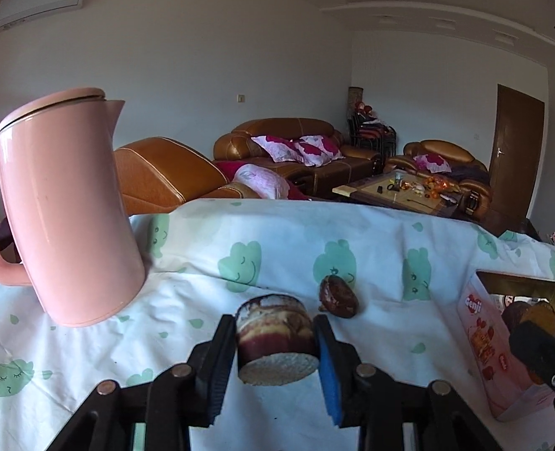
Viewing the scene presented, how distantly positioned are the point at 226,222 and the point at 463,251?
0.276 meters

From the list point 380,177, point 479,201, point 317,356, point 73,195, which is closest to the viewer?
point 317,356

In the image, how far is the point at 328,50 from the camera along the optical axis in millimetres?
3344

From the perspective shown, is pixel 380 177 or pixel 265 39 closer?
pixel 380 177

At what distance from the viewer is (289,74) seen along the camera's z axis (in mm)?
2952

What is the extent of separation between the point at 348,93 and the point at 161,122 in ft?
11.282

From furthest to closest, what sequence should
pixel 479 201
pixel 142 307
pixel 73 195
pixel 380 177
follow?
pixel 479 201 → pixel 380 177 → pixel 142 307 → pixel 73 195

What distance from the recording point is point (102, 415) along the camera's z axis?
43 mm

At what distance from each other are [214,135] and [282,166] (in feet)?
2.909

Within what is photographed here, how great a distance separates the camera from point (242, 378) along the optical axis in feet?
0.300

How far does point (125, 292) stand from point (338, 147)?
11.390ft

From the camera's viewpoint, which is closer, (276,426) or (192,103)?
(276,426)

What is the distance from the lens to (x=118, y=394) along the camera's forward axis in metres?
0.055

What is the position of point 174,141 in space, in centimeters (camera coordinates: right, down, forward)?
(-51.0, -43.5, 117.5)

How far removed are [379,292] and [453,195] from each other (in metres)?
2.115

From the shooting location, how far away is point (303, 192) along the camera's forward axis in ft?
7.213

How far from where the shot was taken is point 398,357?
6.66 inches

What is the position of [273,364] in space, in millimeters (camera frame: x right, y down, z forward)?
(-1, 53, 87)

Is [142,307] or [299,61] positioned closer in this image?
[142,307]

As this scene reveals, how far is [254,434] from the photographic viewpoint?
116 millimetres

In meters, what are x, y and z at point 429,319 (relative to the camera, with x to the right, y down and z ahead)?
(0.140, 0.081, 0.192)

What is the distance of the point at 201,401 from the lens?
0.061m

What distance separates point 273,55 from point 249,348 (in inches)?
132.64
